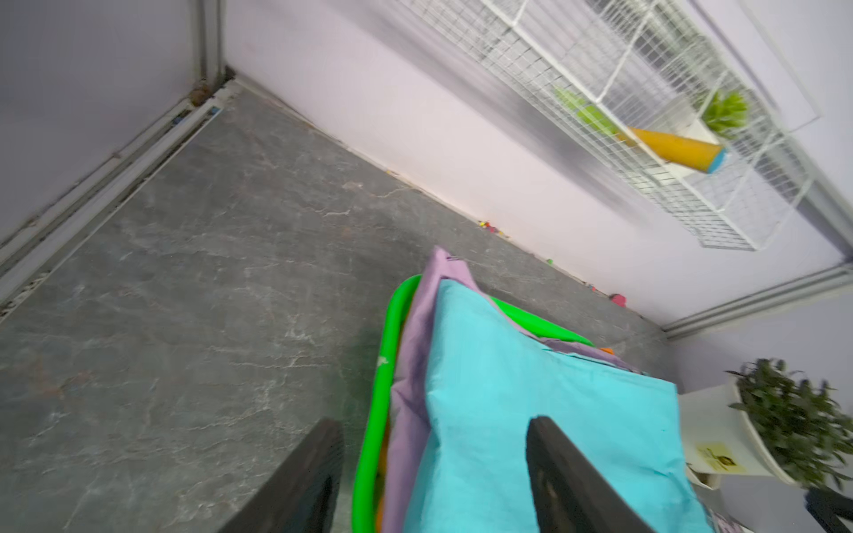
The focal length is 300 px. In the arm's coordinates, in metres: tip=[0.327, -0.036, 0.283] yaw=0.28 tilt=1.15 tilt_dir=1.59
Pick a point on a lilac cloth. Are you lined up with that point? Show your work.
Lilac cloth: at (410, 419)
Where the gripper would land if it went straight down: (285, 469)
Offset right in the picture ≈ 0.076 m
Offset up in the picture ≈ 0.031 m
Picture right, in the arm's axes = (cos(yaw), sin(yaw)) = (cos(0.28), sin(0.28)) = (0.961, 0.276)
Picture up, in the arm's axes = (-sin(yaw), cos(yaw)) = (-0.276, 0.961)
Move = offset right * picture right + offset up * picture up = 0.076 * (0.961, 0.276) + 0.031 * (-0.276, 0.961) = (0.064, 0.051) m
Goal = tip + move = (0.327, -0.036) + (0.064, 0.051) = (0.391, 0.015) m
Length of the move = sqrt(0.064^2 + 0.051^2) = 0.082 m
Lined up (within 0.02 m)? 0.082 >= 0.02, so no
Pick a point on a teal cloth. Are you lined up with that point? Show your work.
Teal cloth: at (499, 380)
Where the gripper would land if it went straight down: (285, 469)
Offset right in the picture ≈ 0.162 m
Offset up in the picture ≈ 0.068 m
Picture right, in the arm's axes = (cos(yaw), sin(yaw)) = (cos(0.28), sin(0.28)) = (0.961, 0.276)
Picture up, in the arm's axes = (-sin(yaw), cos(yaw)) = (-0.276, 0.961)
Move = offset right * picture right + offset up * picture up = 0.162 * (0.961, 0.276) + 0.068 * (-0.276, 0.961) = (0.137, 0.110) m
Goal = tip + move = (0.327, -0.036) + (0.137, 0.110) = (0.464, 0.074) m
Length of the move = sqrt(0.137^2 + 0.110^2) = 0.176 m
Lined up (within 0.02 m)? 0.176 >= 0.02, so no
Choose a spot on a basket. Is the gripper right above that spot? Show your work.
Basket: at (546, 330)
Where the gripper would land if it went straight down: (285, 469)
Offset right in the picture ≈ 0.291 m
Offset up in the picture ≈ 0.157 m
Picture right, in the arm's axes = (cos(yaw), sin(yaw)) = (cos(0.28), sin(0.28)) = (0.961, 0.276)
Picture up, in the arm's axes = (-sin(yaw), cos(yaw)) = (-0.276, 0.961)
Move = offset right * picture right + offset up * picture up = 0.291 * (0.961, 0.276) + 0.157 * (-0.276, 0.961) = (0.236, 0.231) m
Goal = tip + move = (0.327, -0.036) + (0.236, 0.231) = (0.563, 0.195) m
Length of the move = sqrt(0.236^2 + 0.231^2) = 0.330 m
Lined up (within 0.02 m)? 0.330 >= 0.02, so no
